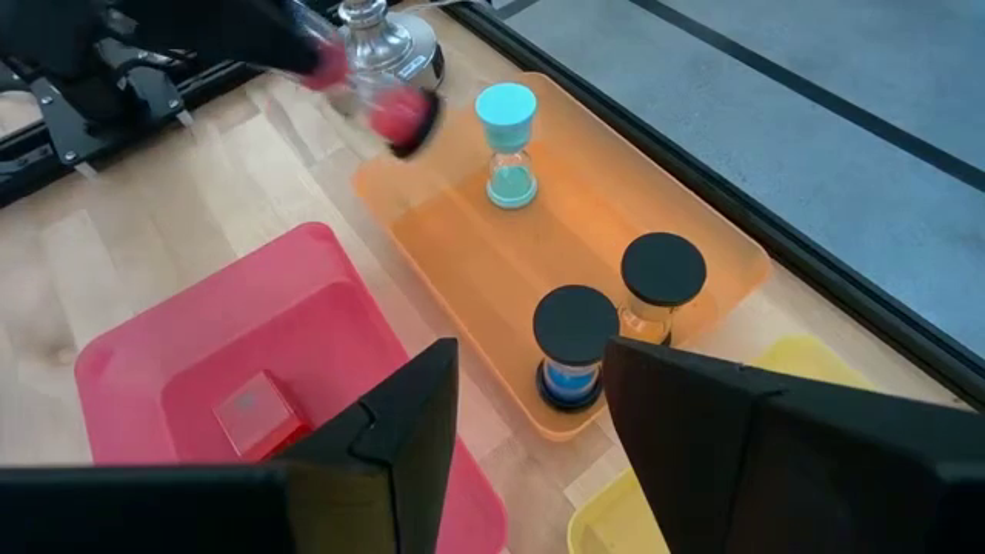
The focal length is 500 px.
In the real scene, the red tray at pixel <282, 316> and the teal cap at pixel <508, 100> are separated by 24.5 centimetres, point to point.
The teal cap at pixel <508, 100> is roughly 3.9 centimetres across.
